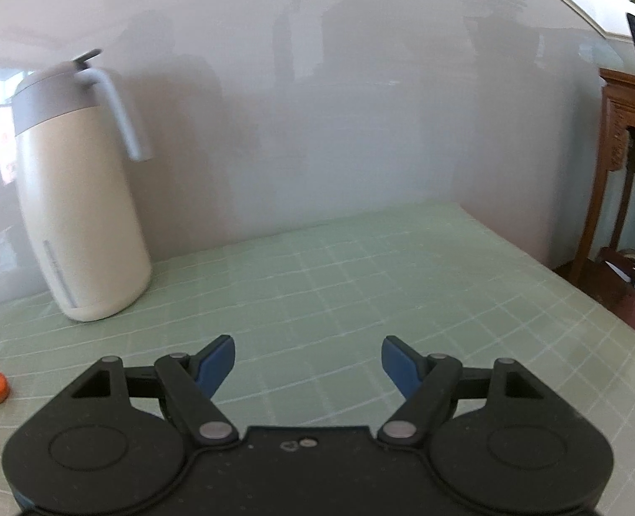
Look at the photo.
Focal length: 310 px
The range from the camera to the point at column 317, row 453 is 5 cm.
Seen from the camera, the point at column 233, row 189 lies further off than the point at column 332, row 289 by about 8 cm.
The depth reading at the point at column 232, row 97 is 33 cm.
